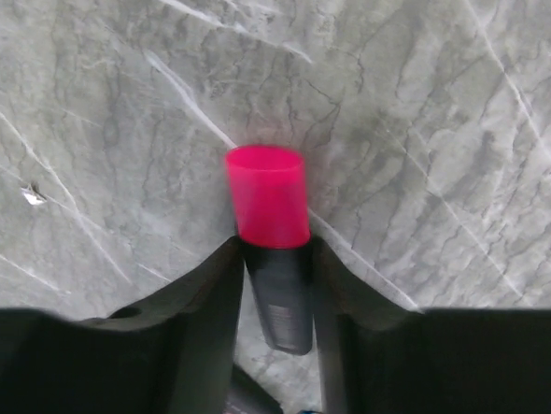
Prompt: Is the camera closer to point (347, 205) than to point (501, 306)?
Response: yes

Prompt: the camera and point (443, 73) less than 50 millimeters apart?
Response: no

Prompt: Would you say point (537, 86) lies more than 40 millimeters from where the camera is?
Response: yes

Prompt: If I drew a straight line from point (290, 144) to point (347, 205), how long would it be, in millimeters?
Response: 32 millimeters

